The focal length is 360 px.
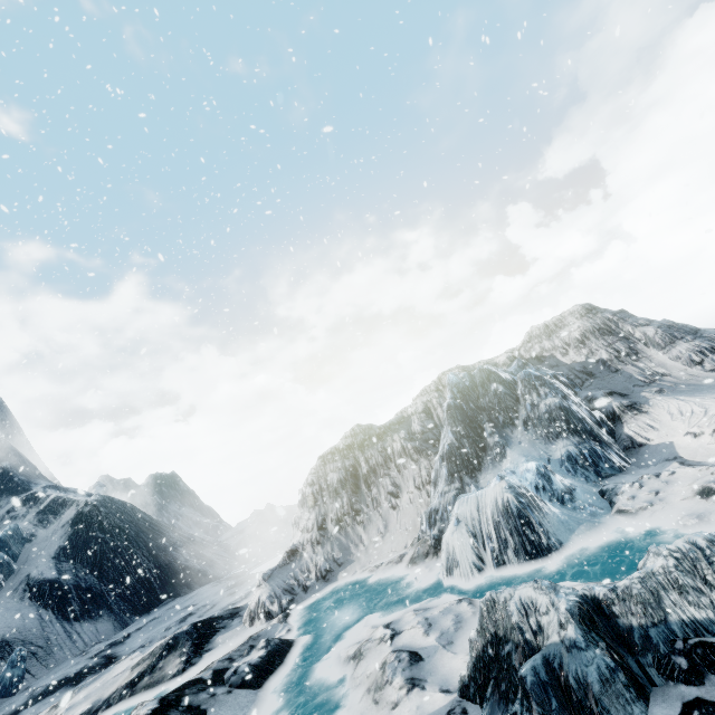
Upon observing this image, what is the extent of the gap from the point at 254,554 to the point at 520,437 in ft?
94.5

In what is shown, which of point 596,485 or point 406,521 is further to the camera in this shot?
point 406,521

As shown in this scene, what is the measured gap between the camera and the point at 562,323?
17016mm

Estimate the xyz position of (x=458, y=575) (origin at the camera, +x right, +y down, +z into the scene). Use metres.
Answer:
(2.37, 5.13, 8.39)

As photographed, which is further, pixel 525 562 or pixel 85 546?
pixel 85 546

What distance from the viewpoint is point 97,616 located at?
2367cm

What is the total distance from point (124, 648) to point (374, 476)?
15520 mm

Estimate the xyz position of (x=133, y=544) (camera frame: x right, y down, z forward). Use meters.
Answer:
(-18.30, 15.29, 29.20)

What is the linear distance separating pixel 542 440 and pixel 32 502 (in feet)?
146

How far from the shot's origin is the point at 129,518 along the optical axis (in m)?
31.6

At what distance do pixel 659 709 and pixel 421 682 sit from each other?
3.38m

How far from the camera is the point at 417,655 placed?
19.1 feet

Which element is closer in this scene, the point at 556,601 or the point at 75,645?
the point at 556,601

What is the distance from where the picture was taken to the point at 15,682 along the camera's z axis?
740 inches

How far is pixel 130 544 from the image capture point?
29.1 metres

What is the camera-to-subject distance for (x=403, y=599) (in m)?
9.05

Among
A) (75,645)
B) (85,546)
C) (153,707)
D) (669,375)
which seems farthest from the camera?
(85,546)

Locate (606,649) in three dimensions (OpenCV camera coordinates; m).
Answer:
(2.33, 2.74, 3.36)

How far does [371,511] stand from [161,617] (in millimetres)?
16549

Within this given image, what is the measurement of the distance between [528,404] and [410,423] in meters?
6.88

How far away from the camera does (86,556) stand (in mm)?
27234

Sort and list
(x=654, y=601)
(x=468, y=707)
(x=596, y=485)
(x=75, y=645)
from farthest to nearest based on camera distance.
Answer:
1. (x=75, y=645)
2. (x=596, y=485)
3. (x=468, y=707)
4. (x=654, y=601)

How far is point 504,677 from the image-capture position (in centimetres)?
398
